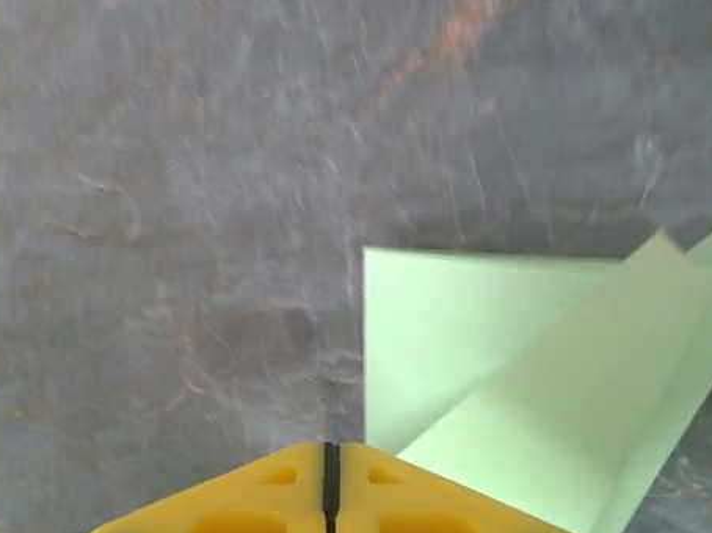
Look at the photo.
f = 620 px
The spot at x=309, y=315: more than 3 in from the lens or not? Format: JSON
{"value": true}
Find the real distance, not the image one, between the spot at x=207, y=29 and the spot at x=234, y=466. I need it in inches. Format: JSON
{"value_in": 5.9}
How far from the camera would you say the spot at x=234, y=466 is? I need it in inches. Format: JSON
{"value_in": 8.0}
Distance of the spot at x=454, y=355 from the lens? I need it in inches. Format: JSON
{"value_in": 5.5}
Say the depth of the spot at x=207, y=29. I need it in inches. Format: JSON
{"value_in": 8.2}
